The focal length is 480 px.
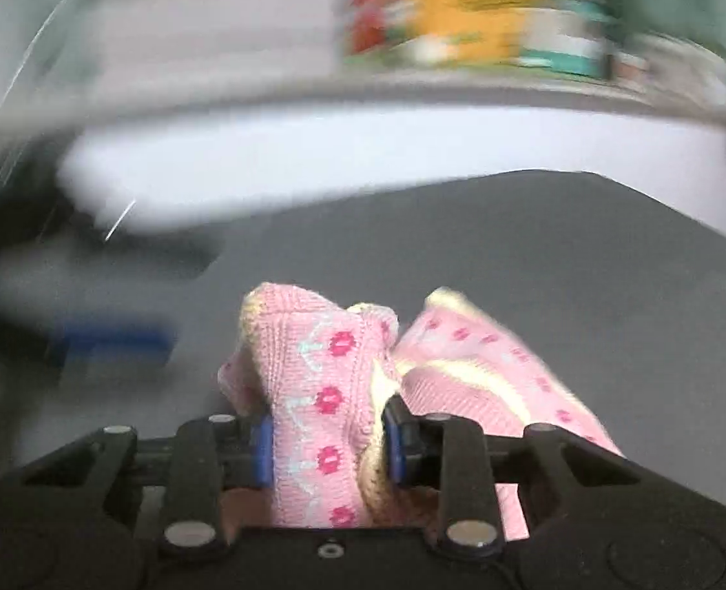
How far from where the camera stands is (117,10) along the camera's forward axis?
445 mm

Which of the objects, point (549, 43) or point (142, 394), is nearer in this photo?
point (142, 394)

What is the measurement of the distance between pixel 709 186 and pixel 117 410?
58.12 inches

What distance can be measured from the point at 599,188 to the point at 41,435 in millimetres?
742

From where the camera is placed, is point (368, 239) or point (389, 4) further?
point (389, 4)

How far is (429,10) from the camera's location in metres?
0.92

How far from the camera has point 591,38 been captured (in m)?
1.06

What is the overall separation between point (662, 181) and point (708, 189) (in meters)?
0.29

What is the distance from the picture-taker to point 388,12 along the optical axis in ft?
3.06

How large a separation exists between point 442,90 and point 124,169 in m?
0.47

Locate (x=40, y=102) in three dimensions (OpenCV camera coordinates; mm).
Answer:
(-401, -241, 467)

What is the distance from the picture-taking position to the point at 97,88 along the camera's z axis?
0.49m

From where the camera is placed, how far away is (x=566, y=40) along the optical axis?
0.94m

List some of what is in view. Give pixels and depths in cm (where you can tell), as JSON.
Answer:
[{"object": "pink knit garment", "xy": [323, 391]}, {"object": "grey bed", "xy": [550, 250], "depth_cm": 47.2}]

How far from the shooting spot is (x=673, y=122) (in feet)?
2.99

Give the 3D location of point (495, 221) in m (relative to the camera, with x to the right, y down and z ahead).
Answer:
(0.153, -0.083, 0.532)

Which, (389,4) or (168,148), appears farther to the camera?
(389,4)

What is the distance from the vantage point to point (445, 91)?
67.1 cm
